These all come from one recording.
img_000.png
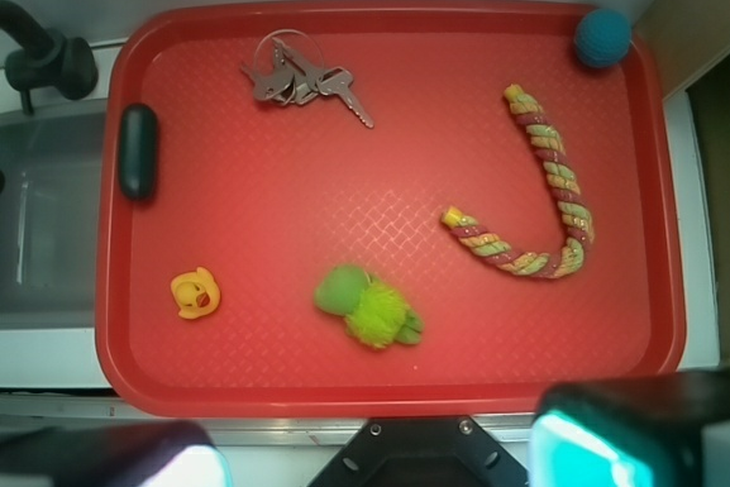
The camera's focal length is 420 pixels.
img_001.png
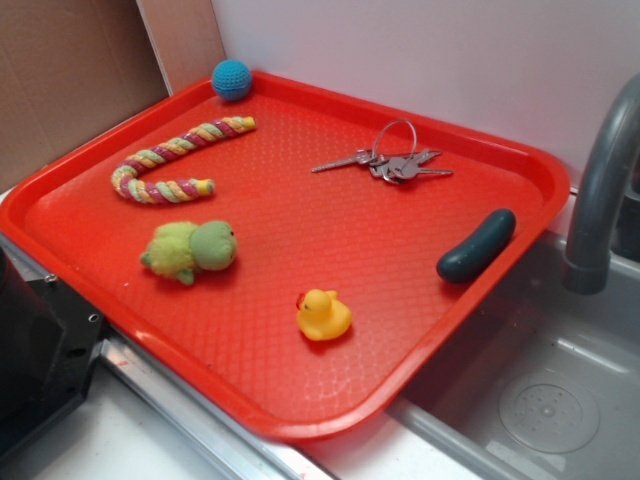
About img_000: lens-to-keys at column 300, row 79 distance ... 29 cm.
